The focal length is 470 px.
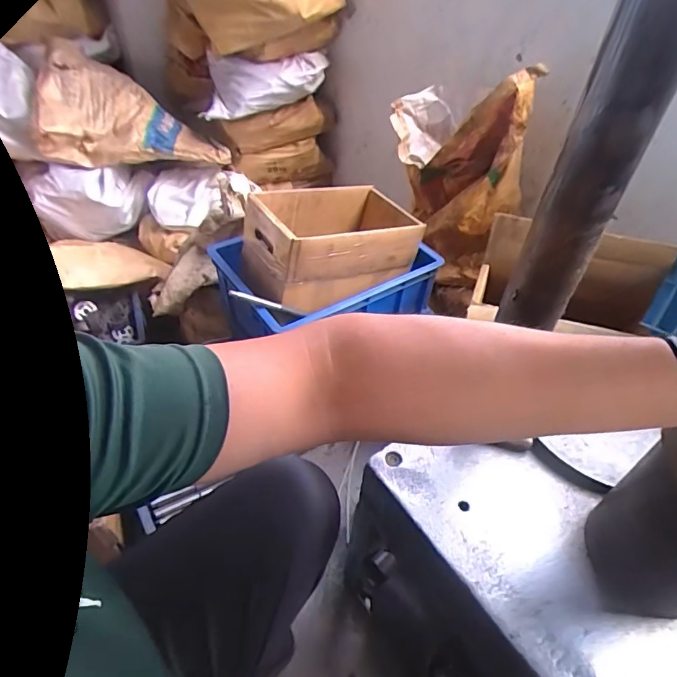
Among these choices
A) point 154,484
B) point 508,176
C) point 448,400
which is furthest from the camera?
point 508,176

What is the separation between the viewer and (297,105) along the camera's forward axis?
1472 millimetres

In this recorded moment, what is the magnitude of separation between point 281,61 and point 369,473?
4.215 feet

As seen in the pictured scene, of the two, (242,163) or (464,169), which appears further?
(242,163)

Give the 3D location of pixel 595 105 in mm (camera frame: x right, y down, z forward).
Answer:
(206, -187, 376)

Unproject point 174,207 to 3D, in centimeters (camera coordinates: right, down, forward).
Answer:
(-53.5, -42.6, 153.1)

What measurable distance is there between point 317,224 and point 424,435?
74.9 cm

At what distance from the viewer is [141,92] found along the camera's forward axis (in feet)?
5.103

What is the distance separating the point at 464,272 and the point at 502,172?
26.3 cm

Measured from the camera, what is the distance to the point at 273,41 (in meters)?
1.332

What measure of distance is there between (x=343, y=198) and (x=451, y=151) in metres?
0.271

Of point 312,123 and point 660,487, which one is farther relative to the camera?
point 312,123

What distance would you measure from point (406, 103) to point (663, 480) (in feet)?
3.299

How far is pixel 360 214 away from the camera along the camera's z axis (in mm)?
1055

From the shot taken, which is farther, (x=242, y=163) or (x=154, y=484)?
(x=242, y=163)

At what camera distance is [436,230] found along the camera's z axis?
1121mm

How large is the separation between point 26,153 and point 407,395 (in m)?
1.626

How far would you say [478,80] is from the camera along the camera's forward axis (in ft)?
3.734

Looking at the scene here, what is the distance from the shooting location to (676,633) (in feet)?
1.599

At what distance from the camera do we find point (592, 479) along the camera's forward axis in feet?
1.923

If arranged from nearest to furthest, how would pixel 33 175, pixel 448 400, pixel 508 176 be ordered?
pixel 448 400, pixel 508 176, pixel 33 175

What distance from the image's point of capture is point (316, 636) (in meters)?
0.872

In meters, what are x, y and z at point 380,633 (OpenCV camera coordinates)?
(0.078, 0.548, 0.872)
